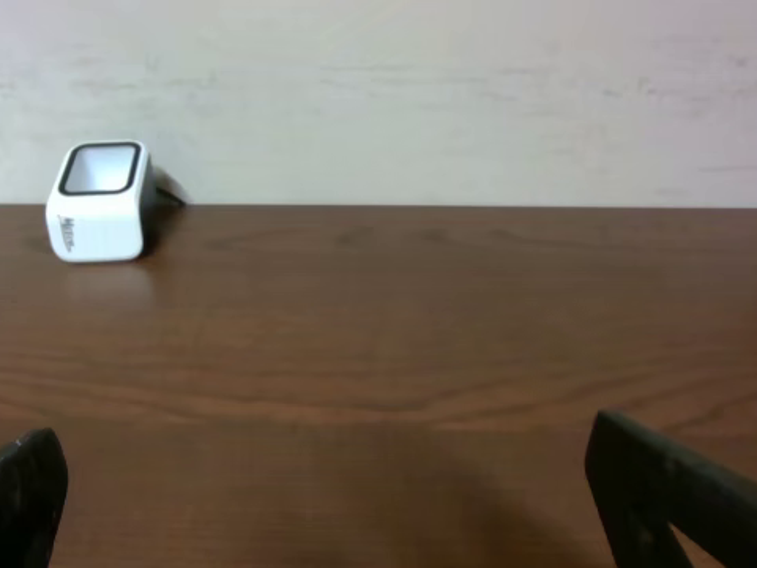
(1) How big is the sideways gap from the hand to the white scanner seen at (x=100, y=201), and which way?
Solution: 199 millimetres left
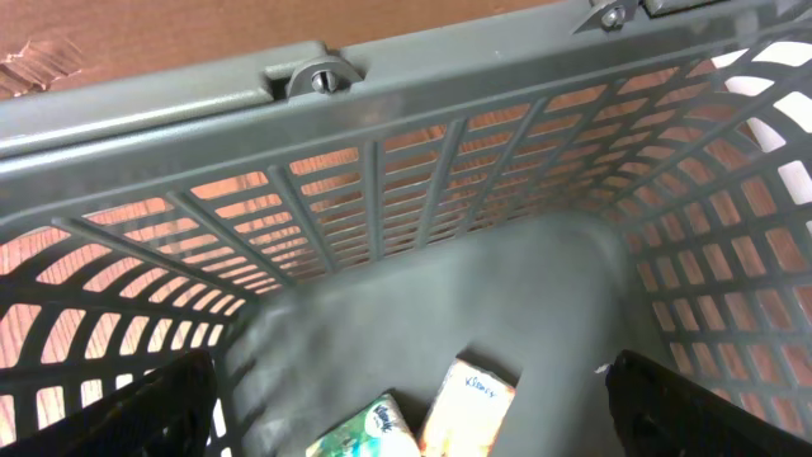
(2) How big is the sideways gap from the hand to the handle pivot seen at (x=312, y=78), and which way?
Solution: 27 millimetres left
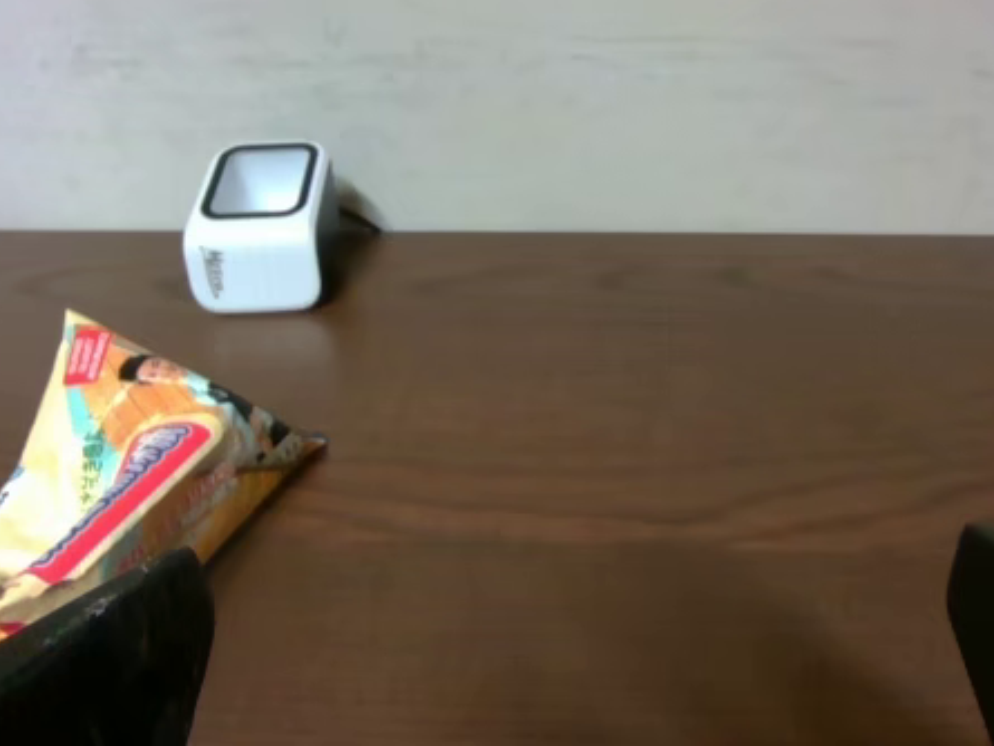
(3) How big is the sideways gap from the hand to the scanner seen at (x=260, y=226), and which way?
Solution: 200 millimetres left
